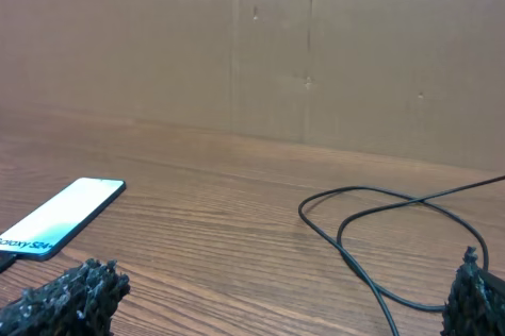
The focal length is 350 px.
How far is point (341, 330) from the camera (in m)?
0.297
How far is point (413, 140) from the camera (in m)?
0.607
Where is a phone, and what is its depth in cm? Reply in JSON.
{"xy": [42, 233], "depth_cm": 38.6}
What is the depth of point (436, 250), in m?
0.394
